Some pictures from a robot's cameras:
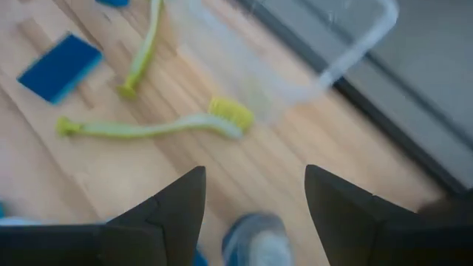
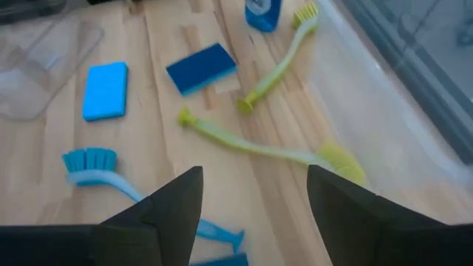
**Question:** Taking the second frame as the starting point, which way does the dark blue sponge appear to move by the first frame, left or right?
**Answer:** Left

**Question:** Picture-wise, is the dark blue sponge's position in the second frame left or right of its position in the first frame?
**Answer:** Right

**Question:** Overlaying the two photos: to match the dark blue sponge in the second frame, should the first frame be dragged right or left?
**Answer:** Right

